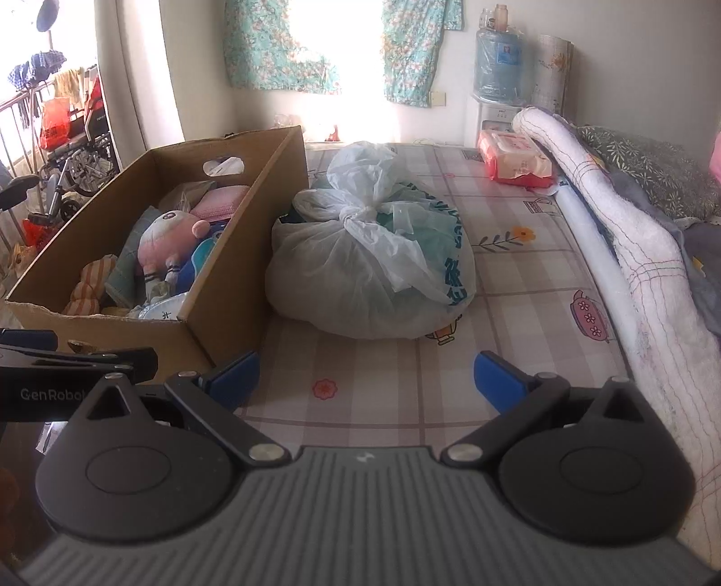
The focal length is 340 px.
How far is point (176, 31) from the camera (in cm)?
120.6
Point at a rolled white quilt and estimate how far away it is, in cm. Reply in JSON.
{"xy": [631, 253], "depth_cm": 32.5}
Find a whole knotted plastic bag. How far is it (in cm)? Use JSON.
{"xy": [369, 253], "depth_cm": 30.0}
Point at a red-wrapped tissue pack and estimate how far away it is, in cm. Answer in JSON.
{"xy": [513, 158], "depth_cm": 53.2}
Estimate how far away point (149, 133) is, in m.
1.53
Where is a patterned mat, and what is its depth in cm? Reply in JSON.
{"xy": [518, 280], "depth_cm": 38.8}
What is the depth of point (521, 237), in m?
0.45
